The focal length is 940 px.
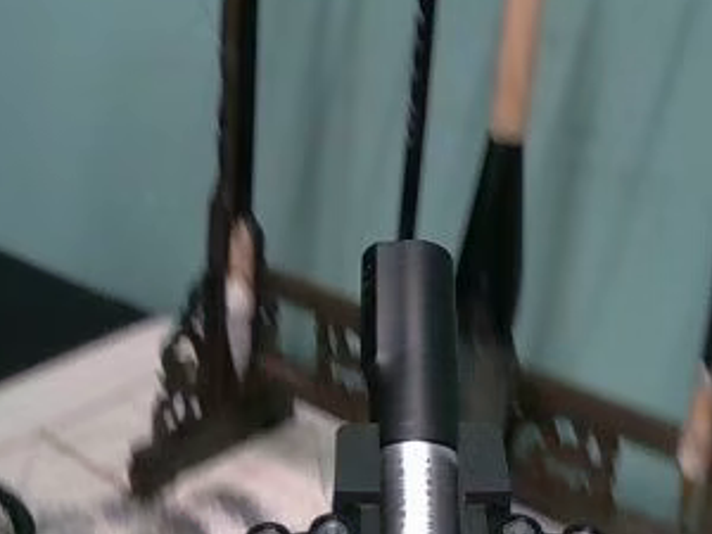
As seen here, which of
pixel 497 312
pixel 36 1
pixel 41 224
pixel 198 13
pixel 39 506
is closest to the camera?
pixel 497 312

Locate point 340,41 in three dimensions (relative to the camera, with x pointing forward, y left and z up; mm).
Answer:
(508, 8, 125)

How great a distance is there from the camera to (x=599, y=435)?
350mm

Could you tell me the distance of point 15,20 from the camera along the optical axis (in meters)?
0.667

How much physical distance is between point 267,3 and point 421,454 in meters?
0.420

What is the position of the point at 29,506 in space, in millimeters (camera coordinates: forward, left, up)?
(447, 150, -109)

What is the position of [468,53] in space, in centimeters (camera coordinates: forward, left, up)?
(46.3, -5.7, 10.8)

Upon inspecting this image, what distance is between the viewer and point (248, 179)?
0.415m

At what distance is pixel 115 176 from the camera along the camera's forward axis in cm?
64.5

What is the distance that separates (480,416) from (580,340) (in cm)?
14.0

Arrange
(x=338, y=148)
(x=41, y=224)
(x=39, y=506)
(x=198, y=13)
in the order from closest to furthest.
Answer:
(x=39, y=506), (x=338, y=148), (x=198, y=13), (x=41, y=224)

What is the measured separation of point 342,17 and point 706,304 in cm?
23.9

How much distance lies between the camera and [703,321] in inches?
16.83

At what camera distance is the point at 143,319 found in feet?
2.061

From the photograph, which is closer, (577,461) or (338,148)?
(577,461)

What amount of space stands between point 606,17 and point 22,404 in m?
0.368

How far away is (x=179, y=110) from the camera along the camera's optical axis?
0.594m

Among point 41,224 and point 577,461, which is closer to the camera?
point 577,461

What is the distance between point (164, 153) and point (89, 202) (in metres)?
0.090

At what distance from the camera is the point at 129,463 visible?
1.488 feet

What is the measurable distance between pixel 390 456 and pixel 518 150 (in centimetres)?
18.2

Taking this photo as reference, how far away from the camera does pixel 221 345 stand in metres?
0.458

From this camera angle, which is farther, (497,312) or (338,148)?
(338,148)
